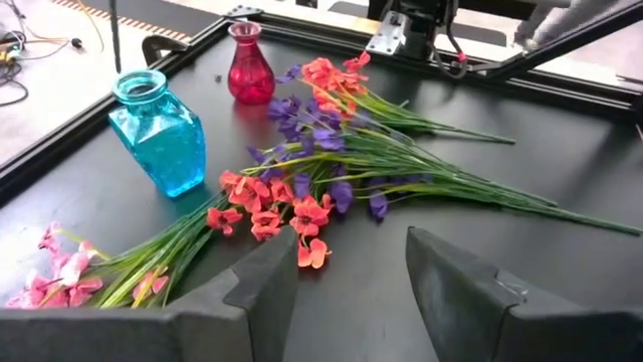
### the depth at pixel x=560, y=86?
52.8 cm

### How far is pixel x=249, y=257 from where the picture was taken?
8.0 cm

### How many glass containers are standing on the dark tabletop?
Two

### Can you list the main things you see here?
Blue vase, red vase, pink, red and purple flowers, dark table, gripper fingers, cables

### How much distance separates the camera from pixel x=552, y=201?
38.0 cm

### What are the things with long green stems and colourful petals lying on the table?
Artificial-looking flowers

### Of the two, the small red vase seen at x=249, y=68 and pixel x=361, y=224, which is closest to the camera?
pixel x=361, y=224

